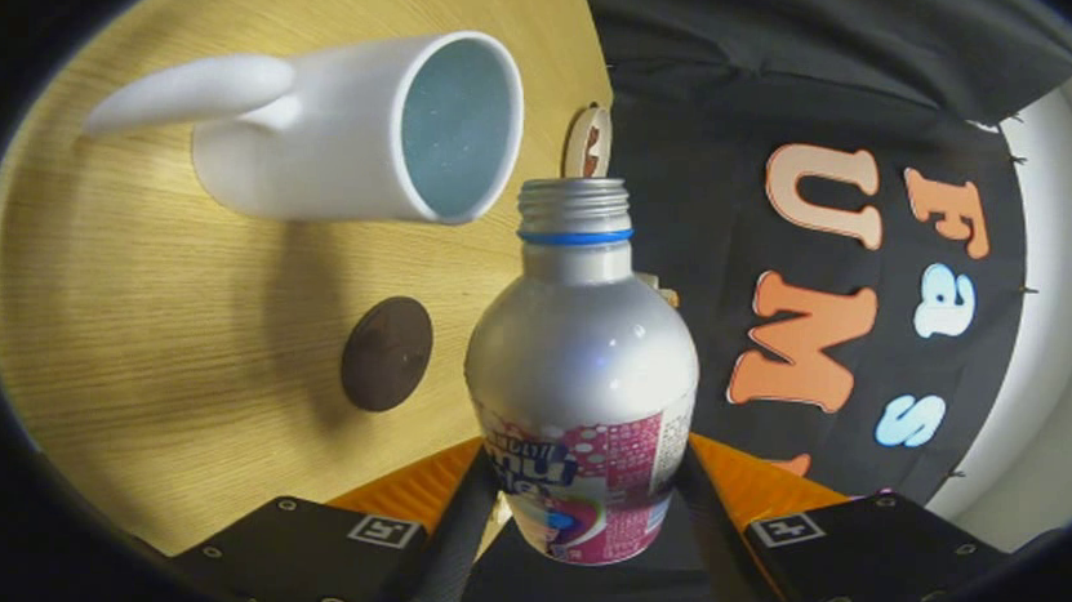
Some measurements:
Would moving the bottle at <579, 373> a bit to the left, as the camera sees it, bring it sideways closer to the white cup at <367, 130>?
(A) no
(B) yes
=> B
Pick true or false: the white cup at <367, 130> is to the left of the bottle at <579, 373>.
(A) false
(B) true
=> B
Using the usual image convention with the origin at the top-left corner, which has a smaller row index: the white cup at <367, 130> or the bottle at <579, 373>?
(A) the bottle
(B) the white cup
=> B
